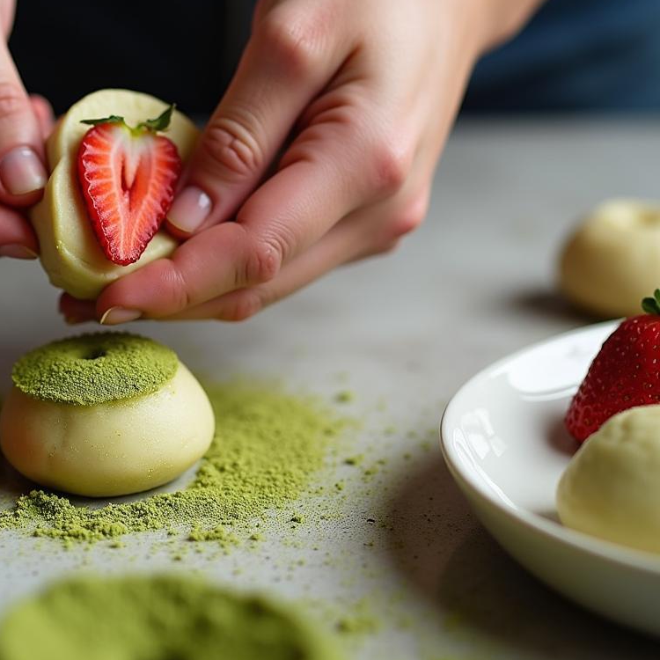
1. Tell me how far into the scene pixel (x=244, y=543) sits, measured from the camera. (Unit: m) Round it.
Around 0.42 meters
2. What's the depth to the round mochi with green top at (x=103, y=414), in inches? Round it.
Around 18 inches
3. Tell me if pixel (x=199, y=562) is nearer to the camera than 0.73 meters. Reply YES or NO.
YES
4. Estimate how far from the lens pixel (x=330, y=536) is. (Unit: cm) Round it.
Around 43 centimeters
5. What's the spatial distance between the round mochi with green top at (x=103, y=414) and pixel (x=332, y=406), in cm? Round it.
Around 8 centimeters
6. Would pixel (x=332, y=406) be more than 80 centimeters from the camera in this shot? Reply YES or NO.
NO
